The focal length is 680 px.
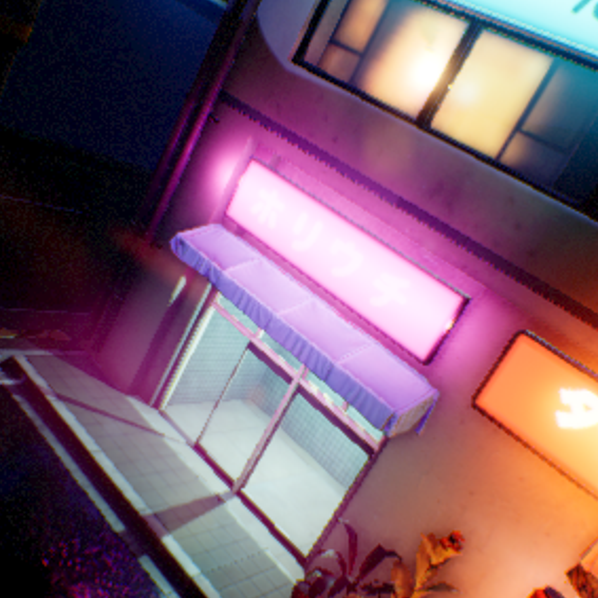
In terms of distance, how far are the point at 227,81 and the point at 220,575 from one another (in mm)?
8143

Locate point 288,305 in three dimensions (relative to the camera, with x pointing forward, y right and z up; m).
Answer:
(10.58, -0.18, -0.12)

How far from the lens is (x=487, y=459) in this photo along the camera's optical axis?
9.06 m

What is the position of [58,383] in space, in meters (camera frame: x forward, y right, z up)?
(12.13, -4.37, -1.55)

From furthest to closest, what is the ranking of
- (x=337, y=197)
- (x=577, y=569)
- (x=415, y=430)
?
1. (x=337, y=197)
2. (x=415, y=430)
3. (x=577, y=569)

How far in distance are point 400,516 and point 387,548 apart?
53 centimetres

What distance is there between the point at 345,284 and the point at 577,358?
348 centimetres

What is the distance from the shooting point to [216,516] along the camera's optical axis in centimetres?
1087

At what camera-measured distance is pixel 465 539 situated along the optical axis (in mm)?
9136

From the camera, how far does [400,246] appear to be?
10351 millimetres

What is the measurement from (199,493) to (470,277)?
18.5ft

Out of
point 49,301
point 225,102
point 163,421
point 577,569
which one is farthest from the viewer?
point 49,301

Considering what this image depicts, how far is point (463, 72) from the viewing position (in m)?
10.1

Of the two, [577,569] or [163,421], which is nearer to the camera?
[577,569]

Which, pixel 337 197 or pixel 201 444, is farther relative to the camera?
pixel 201 444

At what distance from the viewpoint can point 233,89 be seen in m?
11.9

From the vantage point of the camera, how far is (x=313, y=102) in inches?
426

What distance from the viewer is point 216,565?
9.81 meters

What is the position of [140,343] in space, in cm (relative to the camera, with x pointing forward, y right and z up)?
(1279, -302, -86)

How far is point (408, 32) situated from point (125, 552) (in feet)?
29.0

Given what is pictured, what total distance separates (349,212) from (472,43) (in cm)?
303

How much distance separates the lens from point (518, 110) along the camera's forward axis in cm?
955

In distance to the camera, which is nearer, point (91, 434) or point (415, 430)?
point (415, 430)
